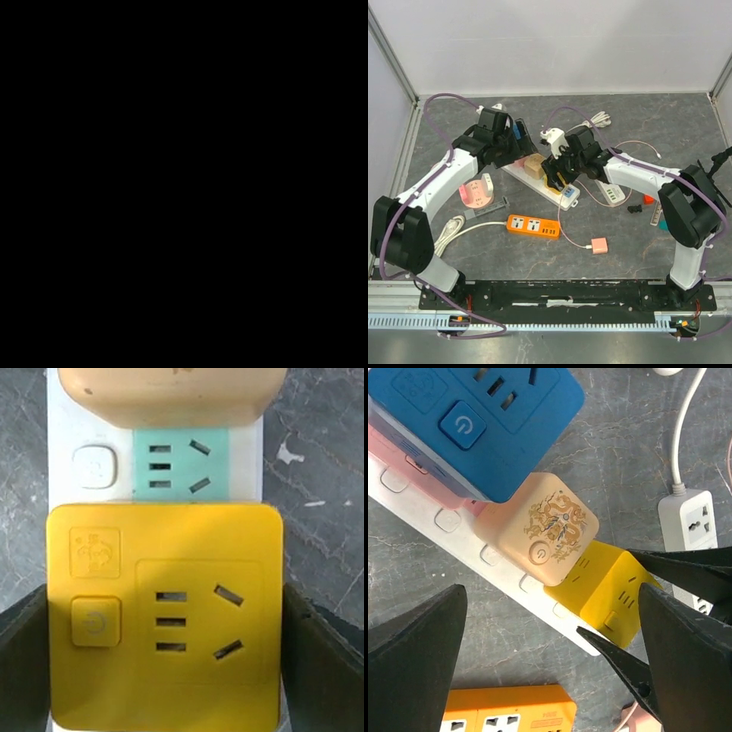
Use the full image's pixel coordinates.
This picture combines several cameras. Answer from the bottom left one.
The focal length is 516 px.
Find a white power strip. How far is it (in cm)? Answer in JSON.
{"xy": [81, 467], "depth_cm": 18.5}
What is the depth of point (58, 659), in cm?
12.9
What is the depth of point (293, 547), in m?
0.21
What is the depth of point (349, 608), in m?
0.21
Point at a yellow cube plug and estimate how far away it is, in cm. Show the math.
Position in the image: (183, 547)
Edge pixels: (49, 620), (280, 620)
Span in pixels = 280 − 49 = 231 px
Physical span ≈ 5.7 cm
Distance = focal length × physical span / span in pixels = 516 × 5.7 / 231 = 12.7 cm
